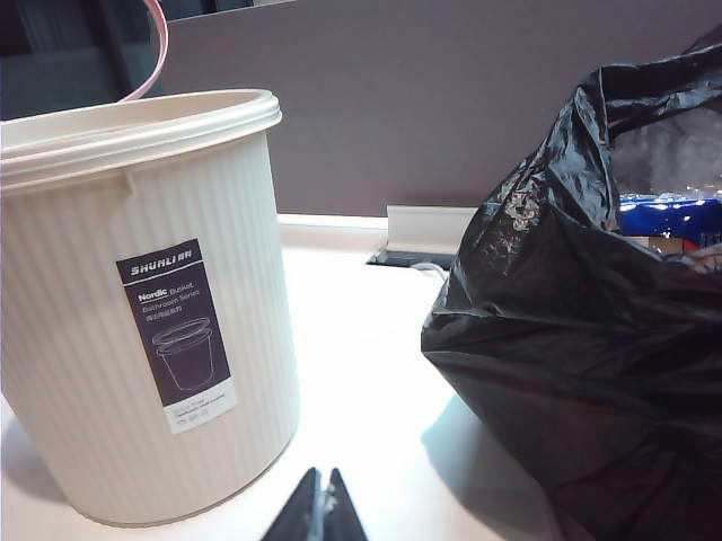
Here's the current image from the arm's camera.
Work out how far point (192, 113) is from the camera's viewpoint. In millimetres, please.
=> 428 millimetres
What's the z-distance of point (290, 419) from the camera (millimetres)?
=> 404 millimetres
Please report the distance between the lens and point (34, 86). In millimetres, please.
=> 2845 millimetres
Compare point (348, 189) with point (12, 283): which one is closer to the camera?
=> point (12, 283)
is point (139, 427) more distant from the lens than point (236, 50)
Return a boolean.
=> false
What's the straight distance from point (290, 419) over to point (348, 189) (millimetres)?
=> 482 millimetres
